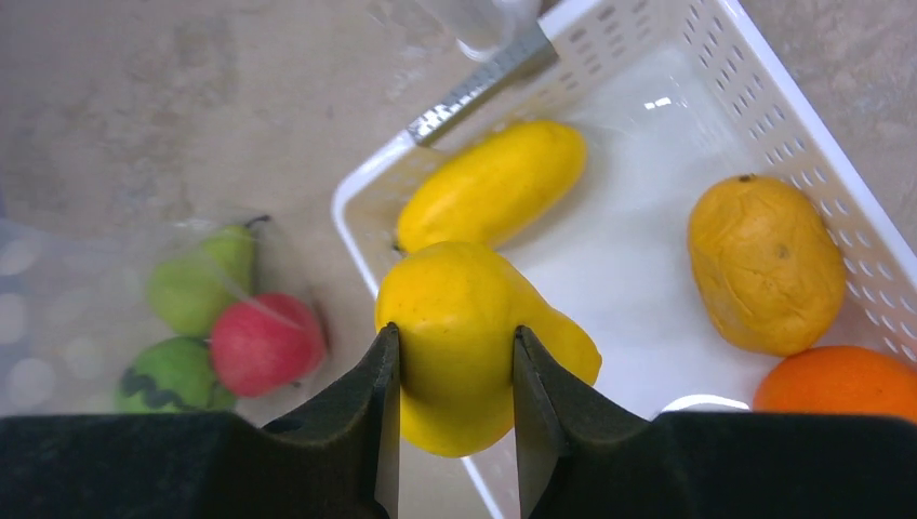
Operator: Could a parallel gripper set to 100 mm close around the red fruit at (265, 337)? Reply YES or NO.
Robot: YES
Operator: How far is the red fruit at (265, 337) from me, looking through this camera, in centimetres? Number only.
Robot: 31.3
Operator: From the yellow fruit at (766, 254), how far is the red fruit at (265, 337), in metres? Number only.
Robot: 0.291
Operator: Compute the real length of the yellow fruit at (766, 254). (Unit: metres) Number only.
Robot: 0.085
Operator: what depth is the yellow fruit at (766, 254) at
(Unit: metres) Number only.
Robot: 0.199
